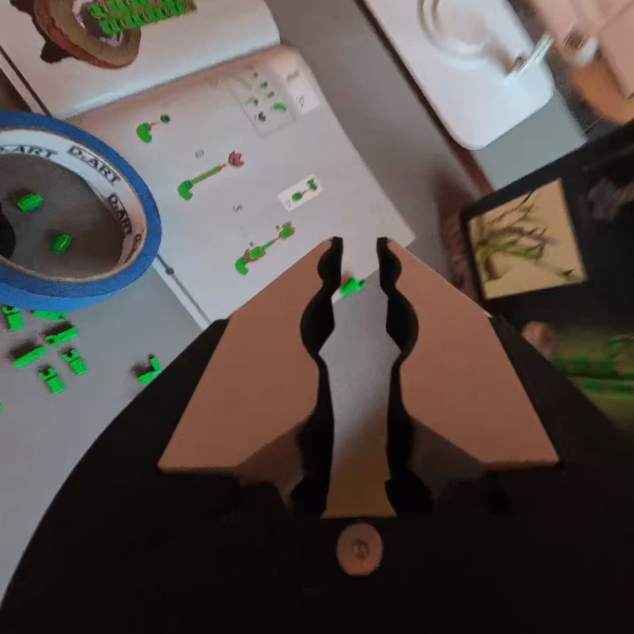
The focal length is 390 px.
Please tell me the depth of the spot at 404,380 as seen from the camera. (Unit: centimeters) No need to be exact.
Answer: ~8cm.
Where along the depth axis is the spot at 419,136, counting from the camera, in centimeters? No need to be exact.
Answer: ~33cm.
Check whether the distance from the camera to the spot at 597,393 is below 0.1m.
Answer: No.
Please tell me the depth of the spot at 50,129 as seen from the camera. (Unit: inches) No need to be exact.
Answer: ~8in.
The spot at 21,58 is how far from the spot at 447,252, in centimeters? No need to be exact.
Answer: ~32cm.
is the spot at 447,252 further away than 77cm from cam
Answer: No.
